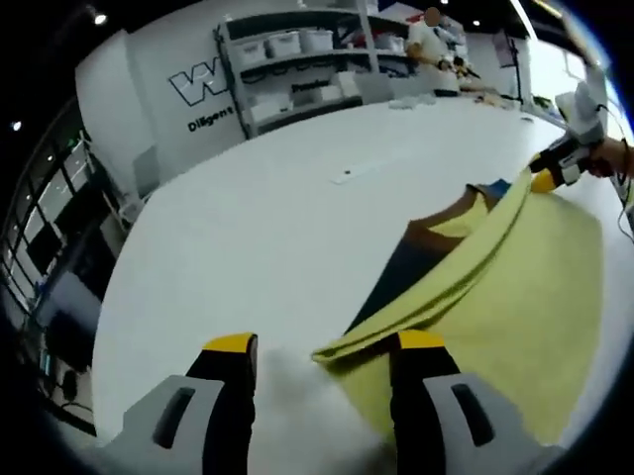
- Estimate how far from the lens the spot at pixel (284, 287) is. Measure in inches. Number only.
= 7
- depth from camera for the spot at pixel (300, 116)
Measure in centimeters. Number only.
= 210
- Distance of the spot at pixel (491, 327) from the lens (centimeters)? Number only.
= 10
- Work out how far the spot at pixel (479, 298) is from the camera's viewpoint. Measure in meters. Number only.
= 0.11
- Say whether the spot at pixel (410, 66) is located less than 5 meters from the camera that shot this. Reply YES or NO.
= YES
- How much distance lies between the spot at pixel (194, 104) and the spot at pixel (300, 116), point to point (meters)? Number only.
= 1.22
